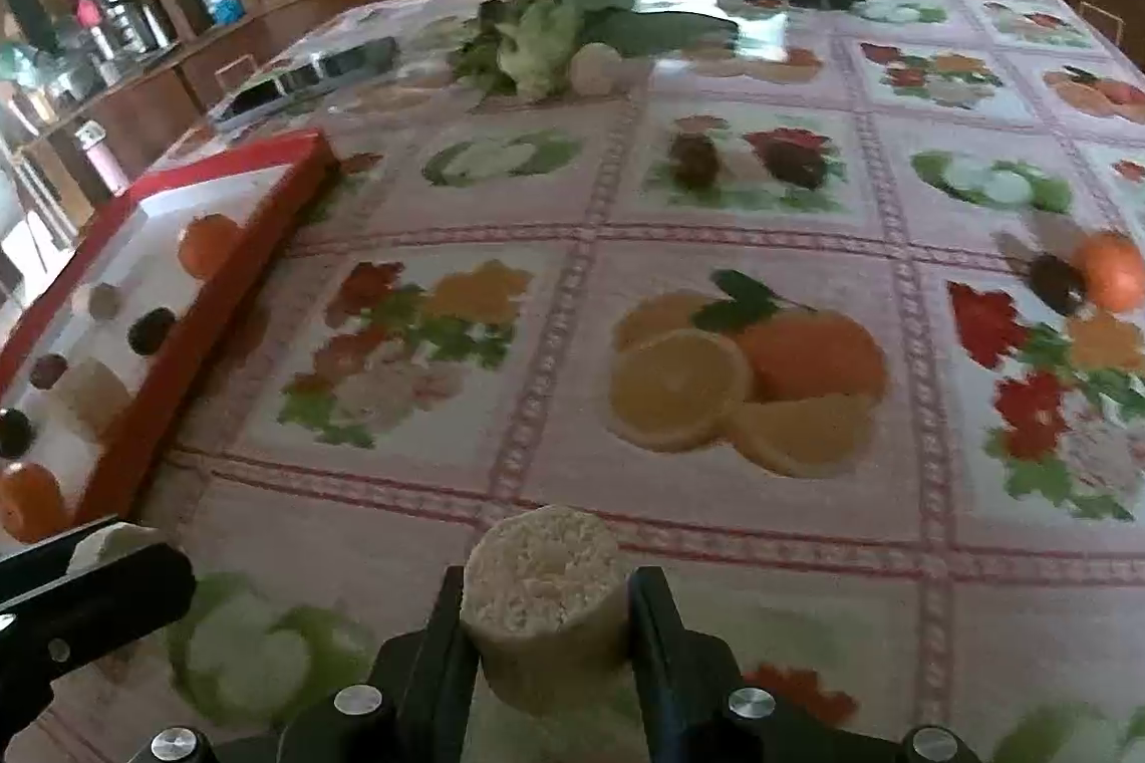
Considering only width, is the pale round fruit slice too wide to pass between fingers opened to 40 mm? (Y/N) N
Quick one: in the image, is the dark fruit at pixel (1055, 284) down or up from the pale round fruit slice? up
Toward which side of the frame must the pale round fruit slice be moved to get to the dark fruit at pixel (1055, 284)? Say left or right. right
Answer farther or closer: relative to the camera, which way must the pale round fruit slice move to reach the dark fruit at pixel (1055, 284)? farther
